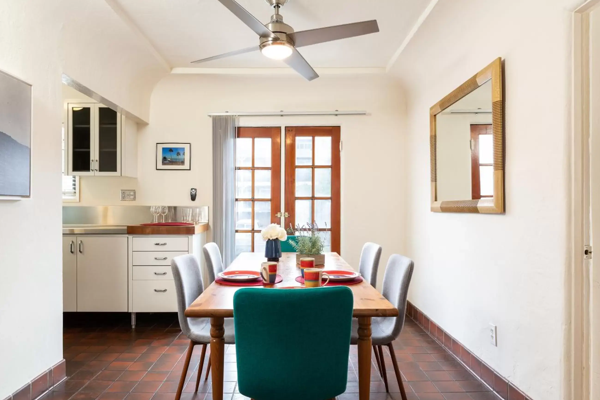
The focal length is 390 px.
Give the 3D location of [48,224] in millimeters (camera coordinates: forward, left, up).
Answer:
(2423, 1593, -159)

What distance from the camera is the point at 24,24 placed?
2200 millimetres

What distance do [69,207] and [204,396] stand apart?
2945 millimetres

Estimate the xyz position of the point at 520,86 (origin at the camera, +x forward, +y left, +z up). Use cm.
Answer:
(219, -121, 62)

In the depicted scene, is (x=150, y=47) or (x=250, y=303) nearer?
(x=250, y=303)

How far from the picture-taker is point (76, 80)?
276 cm

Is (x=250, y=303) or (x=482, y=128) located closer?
(x=250, y=303)

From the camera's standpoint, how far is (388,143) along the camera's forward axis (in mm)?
4377

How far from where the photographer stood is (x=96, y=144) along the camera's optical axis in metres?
3.95

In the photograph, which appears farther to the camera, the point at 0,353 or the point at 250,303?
the point at 0,353

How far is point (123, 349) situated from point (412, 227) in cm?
294

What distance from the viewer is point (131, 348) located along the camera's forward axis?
3.08 meters

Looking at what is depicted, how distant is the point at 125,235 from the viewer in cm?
366

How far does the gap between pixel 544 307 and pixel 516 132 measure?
3.13 ft

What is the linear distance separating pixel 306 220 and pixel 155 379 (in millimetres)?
2378

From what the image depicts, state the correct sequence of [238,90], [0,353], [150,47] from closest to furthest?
[0,353] → [150,47] → [238,90]

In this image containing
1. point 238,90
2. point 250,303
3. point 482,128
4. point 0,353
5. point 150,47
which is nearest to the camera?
point 250,303

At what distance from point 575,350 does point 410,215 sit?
245 cm

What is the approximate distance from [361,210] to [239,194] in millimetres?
1397

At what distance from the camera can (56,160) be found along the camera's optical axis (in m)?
2.50

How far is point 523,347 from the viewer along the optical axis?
83.3 inches

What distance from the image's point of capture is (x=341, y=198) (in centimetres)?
439

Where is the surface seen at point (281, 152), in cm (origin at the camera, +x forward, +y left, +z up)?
(441, 21, 53)
